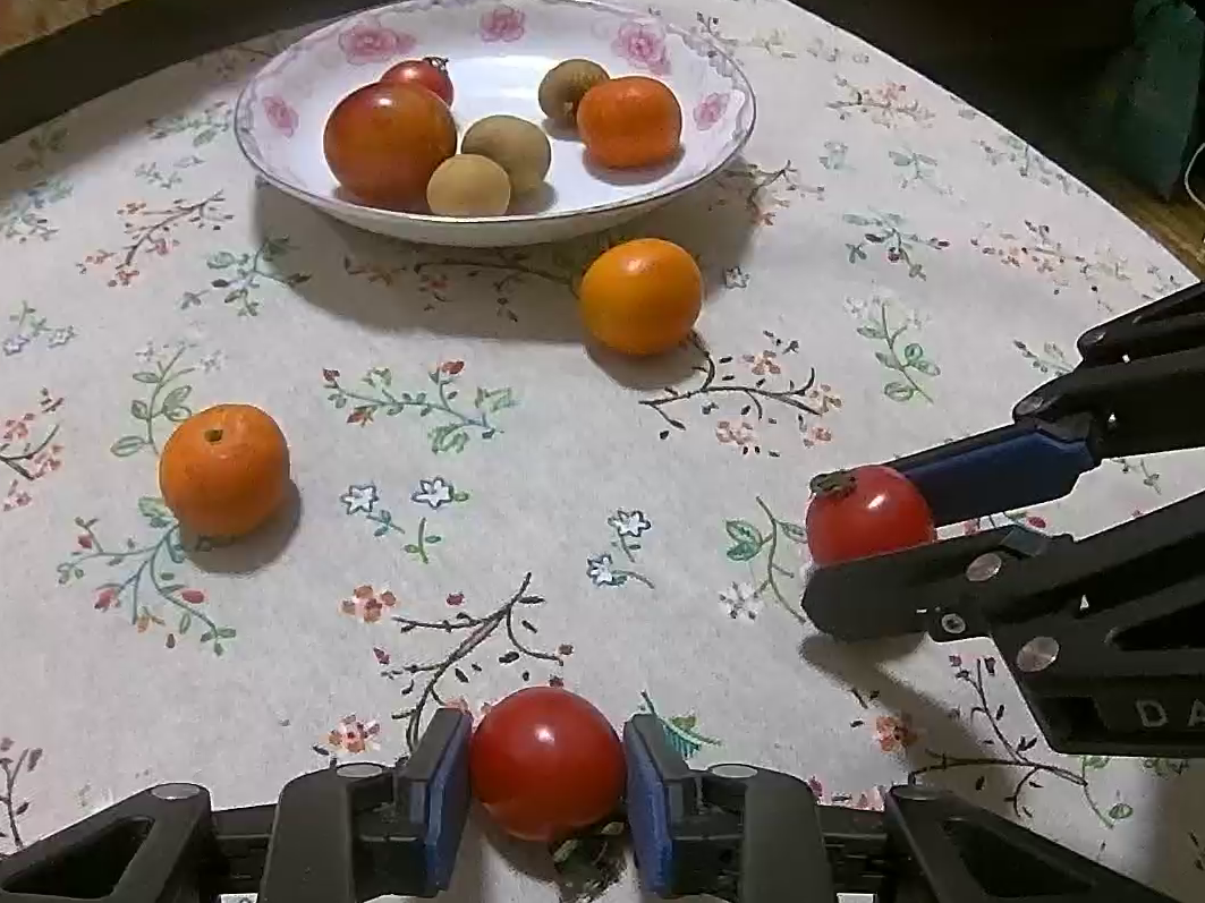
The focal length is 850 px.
Input: Advising a photographer using on-camera flash on two matching objects: which risks being overexposed, the cherry tomato at pixel x=544, y=751 or the large tomato at pixel x=387, y=137?
Output: the cherry tomato
Input: If a banner gradually covered the image from the bottom up, which of the large tomato at pixel x=387, y=137 or the cherry tomato at pixel x=544, y=751 would be hidden first?
Output: the cherry tomato
Input: Starting a slow downward pan at the top of the picture, which would a viewer see before the other: the cherry tomato at pixel x=544, y=751 or the large tomato at pixel x=387, y=137?
Output: the large tomato
